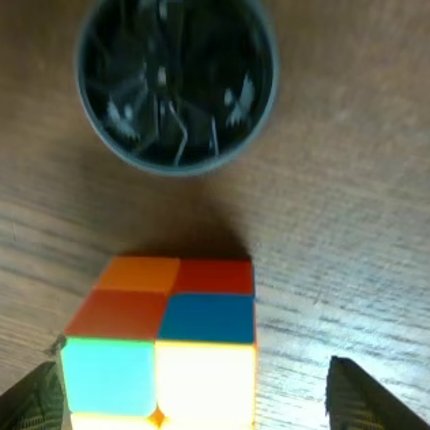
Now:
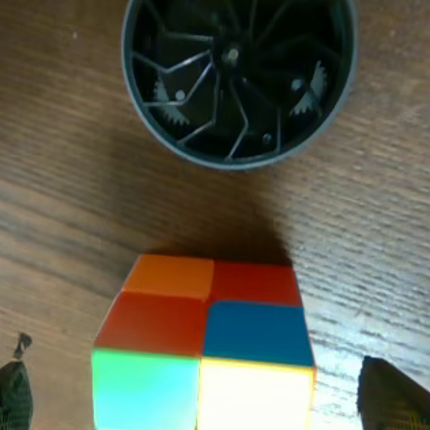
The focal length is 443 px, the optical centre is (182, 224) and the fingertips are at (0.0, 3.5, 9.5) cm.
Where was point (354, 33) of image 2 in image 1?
[272, 52]
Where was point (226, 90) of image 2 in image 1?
[165, 106]
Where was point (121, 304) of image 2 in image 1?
[92, 299]
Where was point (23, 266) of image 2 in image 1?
[10, 273]
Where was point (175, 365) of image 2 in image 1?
[137, 349]
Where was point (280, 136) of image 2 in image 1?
[217, 143]
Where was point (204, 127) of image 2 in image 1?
[151, 139]
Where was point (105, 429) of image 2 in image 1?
[79, 411]
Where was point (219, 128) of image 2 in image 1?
[163, 139]
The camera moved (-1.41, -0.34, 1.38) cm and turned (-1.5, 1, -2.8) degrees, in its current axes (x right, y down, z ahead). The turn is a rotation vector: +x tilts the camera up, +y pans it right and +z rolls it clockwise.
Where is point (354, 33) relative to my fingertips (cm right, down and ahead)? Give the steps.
Match in image 1: (272, 52)
Lens distortion: small
With the camera's turn undone = (272, 52) rotated by (1.5, -1, 2.8) degrees = (273, 44)
Disparity in x = 273 - 354 = -81 px
Pixels from centre = 273 - 182 = 91 px
Depth = (focal length * move right - pixels from centre * move ahead) / disparity = (443 * (-1.41) - 91 * 1.38) / (-81) = (-624.63 - 125.58) / (-81) = -750.21 / (-81) = 9.3 cm
Right of the camera = (x - centre x) * depth / focal length = (354 - 182) * 9.3 / 443 = 3.6 cm
Down from the camera = (y - centre y) * depth / focal length = (33 - 224) * 9.3 / 443 = -4.0 cm
From the fingertips = (right, down, depth) - fingertips = (3.6, -4.0, 9.3) - (0.0, 3.5, 9.5) = (3.6, -7.5, -0.2) cm
Between the fingers? no
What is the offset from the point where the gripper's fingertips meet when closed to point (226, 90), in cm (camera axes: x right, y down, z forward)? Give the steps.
Match in image 1: (165, 106)
Lens distortion: small
With the camera's turn undone = (165, 106) rotated by (1.5, -1, 2.8) degrees = (163, 93)
Disparity in x = 163 - 226 = -63 px
Pixels from centre = 163 - 182 = -19 px
Depth = (focal length * move right - pixels from centre * move ahead) / disparity = (443 * (-1.41) - (-19) * 1.38) / (-63) = (-624.63 - (-26.22)) / (-63) = -598.41 / (-63) = 9.5 cm
Right of the camera = (x - centre x) * depth / focal length = (226 - 182) * 9.5 / 443 = 0.9 cm
Down from the camera = (y - centre y) * depth / focal length = (90 - 224) * 9.5 / 443 = -2.9 cm
From the fingertips = (right, down, depth) - fingertips = (0.9, -2.9, 9.5) - (0.0, 3.5, 9.5) = (0.9, -6.4, 0.0) cm
Between the fingers? no
